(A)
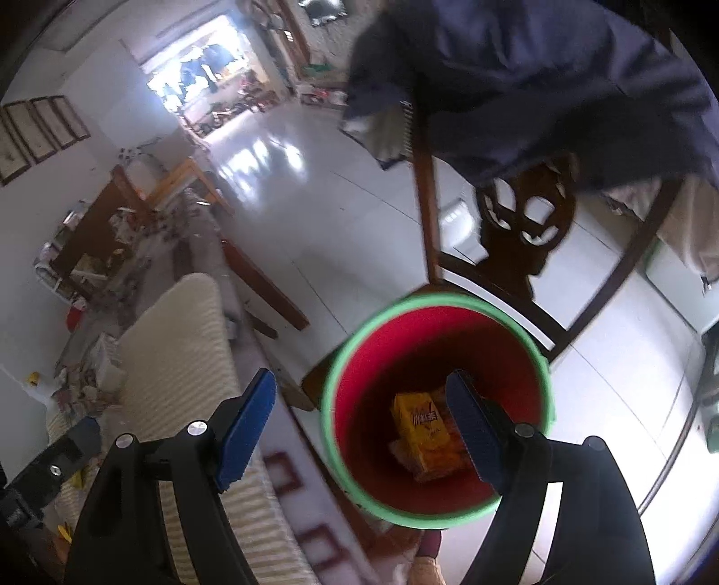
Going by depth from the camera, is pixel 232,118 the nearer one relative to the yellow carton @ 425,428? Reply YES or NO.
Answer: NO.
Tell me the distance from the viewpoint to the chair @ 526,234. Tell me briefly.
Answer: Approximately 35.8 centimeters.
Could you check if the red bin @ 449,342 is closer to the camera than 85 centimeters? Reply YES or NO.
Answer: YES.
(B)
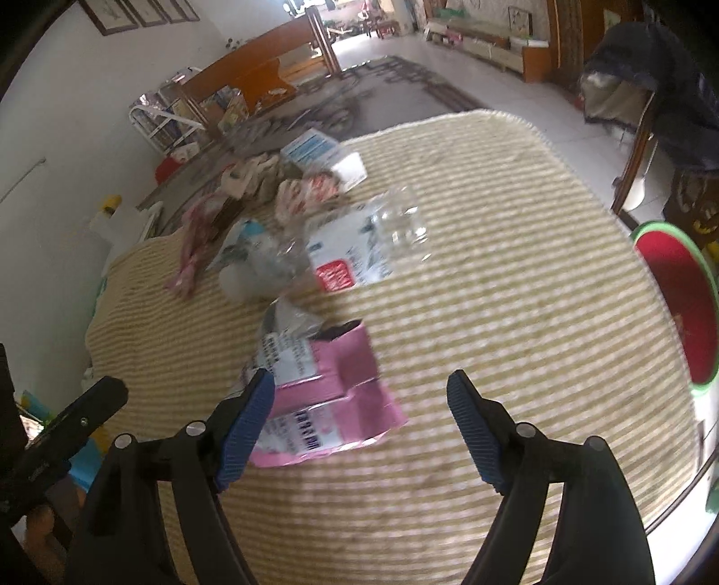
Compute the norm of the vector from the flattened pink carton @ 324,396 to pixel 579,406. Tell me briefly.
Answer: 16.6 centimeters
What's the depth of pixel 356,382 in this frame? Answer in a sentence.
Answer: It's roughly 13.6 centimeters from the lens.
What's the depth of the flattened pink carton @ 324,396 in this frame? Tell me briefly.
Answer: About 13.5 centimeters from the camera.
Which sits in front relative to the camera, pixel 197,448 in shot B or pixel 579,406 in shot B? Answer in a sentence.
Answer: Pixel 197,448 in shot B is in front.
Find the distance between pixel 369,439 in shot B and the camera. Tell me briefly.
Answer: Looks like 12.8 centimeters.
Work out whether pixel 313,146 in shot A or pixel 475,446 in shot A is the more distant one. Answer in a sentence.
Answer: I think pixel 313,146 in shot A.
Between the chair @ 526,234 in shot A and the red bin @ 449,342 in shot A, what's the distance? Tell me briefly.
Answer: About 20.7 centimeters, straight-line.
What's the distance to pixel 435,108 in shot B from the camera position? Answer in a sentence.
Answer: It's 30.9 centimeters away.
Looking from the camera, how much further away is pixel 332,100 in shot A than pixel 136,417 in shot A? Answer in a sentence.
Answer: Pixel 332,100 in shot A is farther by 216.9 centimeters.
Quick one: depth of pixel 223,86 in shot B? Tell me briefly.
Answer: 48.1 centimeters from the camera.
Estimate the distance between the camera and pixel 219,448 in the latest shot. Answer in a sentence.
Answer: I'd say 6.5 centimeters.
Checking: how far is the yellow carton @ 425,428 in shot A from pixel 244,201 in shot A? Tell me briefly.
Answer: Looks like 219.9 centimeters.
